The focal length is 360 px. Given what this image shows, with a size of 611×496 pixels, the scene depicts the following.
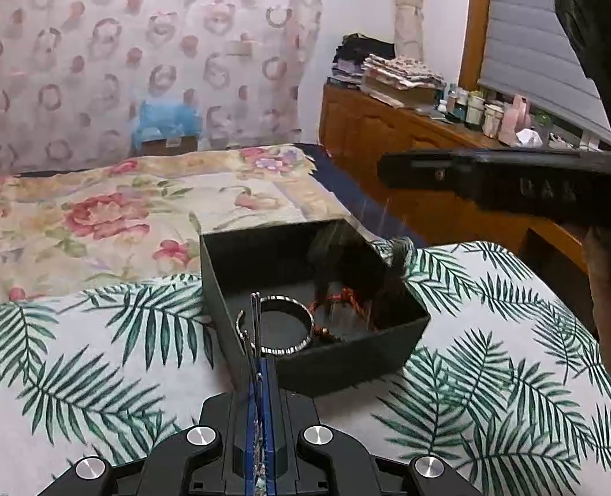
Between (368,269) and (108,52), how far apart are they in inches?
74.69

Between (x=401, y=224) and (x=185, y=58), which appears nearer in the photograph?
(x=401, y=224)

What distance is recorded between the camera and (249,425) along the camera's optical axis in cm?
8.4

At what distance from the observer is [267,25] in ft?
5.715

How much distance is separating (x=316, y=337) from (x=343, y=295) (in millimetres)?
50

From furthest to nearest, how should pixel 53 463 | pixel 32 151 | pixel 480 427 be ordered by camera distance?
1. pixel 32 151
2. pixel 480 427
3. pixel 53 463

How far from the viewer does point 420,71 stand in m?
1.603

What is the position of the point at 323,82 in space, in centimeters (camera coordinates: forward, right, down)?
(212.9, 13.9, -107.5)

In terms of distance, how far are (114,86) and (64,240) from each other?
4.013 feet

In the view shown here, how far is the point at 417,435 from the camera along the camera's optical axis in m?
0.208

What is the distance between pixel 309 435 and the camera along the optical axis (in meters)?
0.079

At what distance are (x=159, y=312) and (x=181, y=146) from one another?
165.5cm

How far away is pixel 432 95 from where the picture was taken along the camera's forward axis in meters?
1.654

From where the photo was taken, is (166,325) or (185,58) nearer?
(166,325)

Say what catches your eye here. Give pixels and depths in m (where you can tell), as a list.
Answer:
- floral blanket [120,219]: 0.900 m
- black open box [350,355]: 0.205 m
- red-brown cord bracelet [346,299]
- palm-leaf cloth [39,375]: 0.190 m
- silver bangle [279,329]
- wooden dresser [421,144]

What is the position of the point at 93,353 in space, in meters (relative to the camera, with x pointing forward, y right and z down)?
(0.218, -0.154, 0.076)

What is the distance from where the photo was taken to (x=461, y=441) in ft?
0.678

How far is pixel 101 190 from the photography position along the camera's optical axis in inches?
40.61
